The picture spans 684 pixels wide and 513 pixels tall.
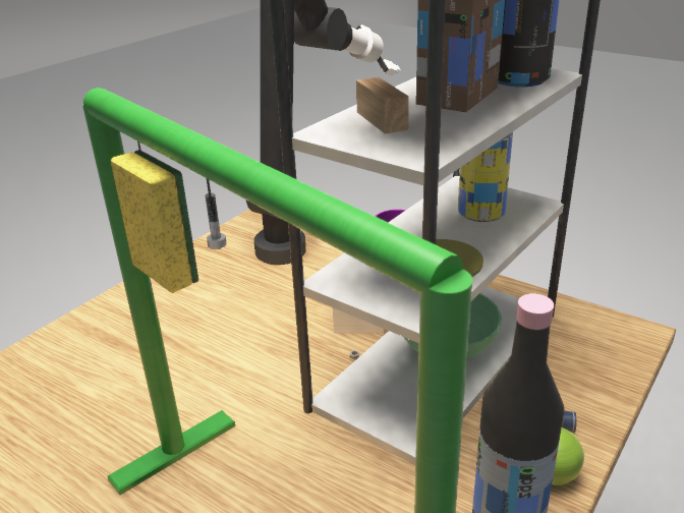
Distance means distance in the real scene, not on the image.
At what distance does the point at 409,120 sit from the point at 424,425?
43.2cm

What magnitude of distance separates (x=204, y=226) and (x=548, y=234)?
1407 millimetres

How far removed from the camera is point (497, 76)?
83.9cm

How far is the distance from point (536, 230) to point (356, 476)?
39.3cm

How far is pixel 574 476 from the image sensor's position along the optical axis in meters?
0.78

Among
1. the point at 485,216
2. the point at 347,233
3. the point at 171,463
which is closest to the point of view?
the point at 347,233

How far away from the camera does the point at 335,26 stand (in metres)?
1.23

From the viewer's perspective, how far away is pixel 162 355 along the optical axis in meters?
0.79

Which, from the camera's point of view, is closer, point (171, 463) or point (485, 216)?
point (171, 463)

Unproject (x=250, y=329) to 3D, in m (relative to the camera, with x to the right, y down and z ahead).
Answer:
(-0.141, 0.113, 1.087)

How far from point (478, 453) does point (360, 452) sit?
21.0 centimetres

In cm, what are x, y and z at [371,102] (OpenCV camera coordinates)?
(3.1, -16.5, 74.6)

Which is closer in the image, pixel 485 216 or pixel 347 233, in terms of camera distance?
pixel 347 233

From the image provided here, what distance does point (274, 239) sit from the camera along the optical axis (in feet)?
4.08

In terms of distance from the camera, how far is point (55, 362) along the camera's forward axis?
1.03 metres

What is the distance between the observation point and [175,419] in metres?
0.83

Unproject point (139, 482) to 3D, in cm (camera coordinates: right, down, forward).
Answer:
(-23.7, 26.6, 83.0)

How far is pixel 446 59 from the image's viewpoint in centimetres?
76.3

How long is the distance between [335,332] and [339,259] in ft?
0.74

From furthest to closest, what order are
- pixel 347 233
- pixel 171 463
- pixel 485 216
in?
1. pixel 485 216
2. pixel 171 463
3. pixel 347 233

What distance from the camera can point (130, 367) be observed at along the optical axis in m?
1.02

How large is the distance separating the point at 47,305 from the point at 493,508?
212.6cm
